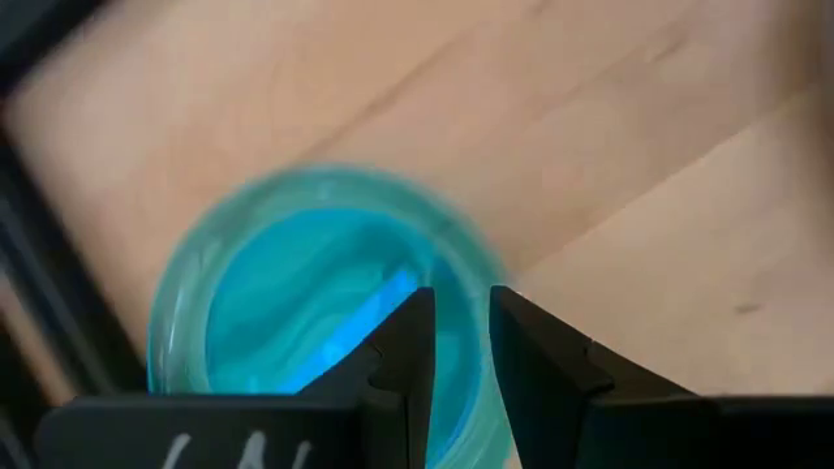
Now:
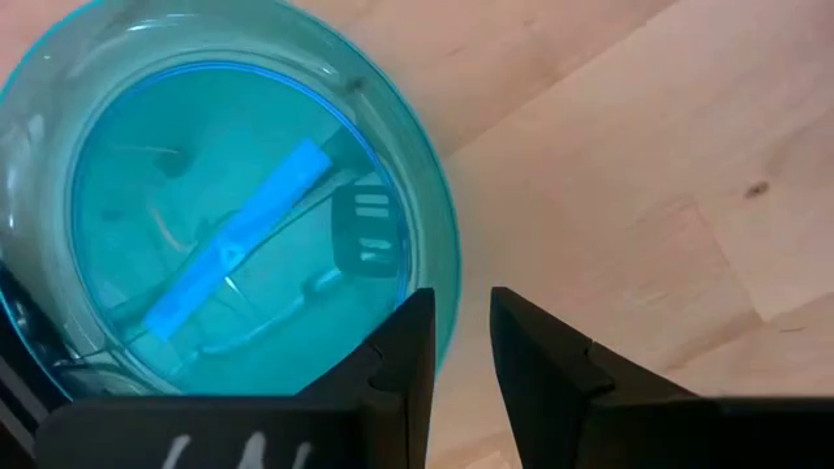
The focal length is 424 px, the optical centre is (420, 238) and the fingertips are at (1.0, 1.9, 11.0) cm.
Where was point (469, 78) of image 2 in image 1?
[530, 221]
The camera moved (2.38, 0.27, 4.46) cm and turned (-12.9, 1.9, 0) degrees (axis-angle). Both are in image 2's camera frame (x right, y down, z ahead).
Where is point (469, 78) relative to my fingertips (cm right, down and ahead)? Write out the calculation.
In image 1: (530, 221)
Lens distortion: small
Corrected for the turn = (530, 221) rotated by (12.9, -1.9, 0) degrees = (519, 123)
Shift in x = 519 - 469 = 50 px
Pixels from centre = 519 - 420 = 99 px
Depth = (focal length · move right - pixels from centre · move ahead) / shift = (424 · 2.38 - 99 · 4.46) / 50 = (1009.12 - 441.54) / 50 = 567.58 / 50 = 11.4 cm
Right of the camera = (x - centre x) · depth / focal length = (469 - 420) · 11.4 / 424 = 1.3 cm
Down from the camera = (y - centre y) · depth / focal length = (78 - 238) · 11.4 / 424 = -4.3 cm
From the fingertips = (right, down, depth) - fingertips = (1.3, -4.3, 11.4) - (1.0, 1.9, 11.0) = (0.3, -6.2, 0.4) cm
Would closing now pinch that exact spot? no
